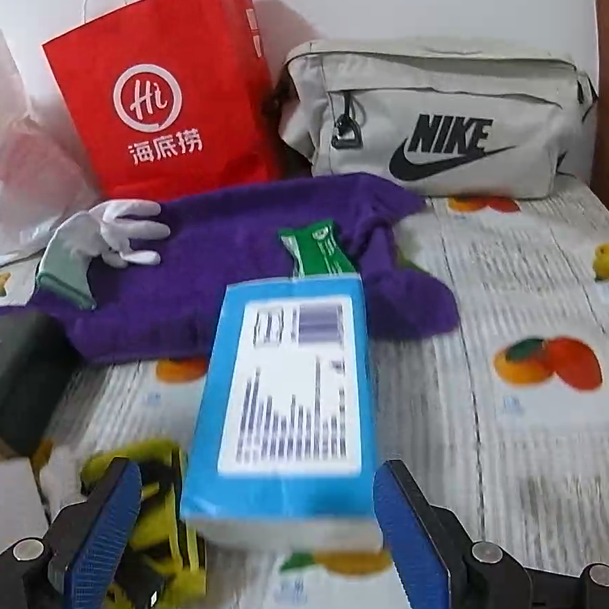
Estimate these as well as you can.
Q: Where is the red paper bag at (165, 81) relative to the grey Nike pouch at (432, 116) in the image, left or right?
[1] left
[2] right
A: 1
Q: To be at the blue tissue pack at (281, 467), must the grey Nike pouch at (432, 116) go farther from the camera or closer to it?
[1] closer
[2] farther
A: 1
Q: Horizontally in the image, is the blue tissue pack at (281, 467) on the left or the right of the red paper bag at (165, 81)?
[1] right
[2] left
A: 1
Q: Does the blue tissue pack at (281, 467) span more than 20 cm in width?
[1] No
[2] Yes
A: 1
